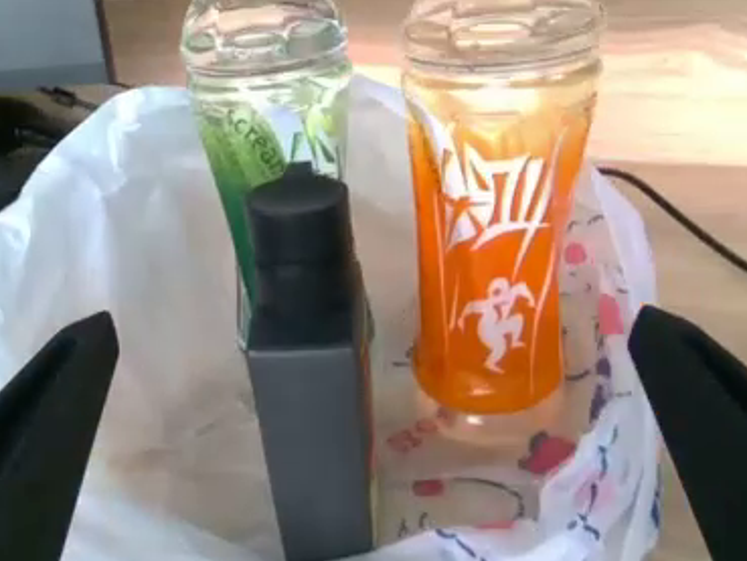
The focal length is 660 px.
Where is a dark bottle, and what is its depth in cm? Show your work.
Pixel: (306, 337)
Endpoints: (250, 367), (367, 362)
Apparent span = √((367 - 250)² + (367 - 362)²) = 117 px
Actual span ≈ 3.3 cm
Depth = focal length × actual span / apparent span = 660 × 3.3 / 117 = 18.6 cm
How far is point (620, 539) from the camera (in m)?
0.198
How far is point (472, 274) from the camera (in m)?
0.242
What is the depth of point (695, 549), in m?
0.237
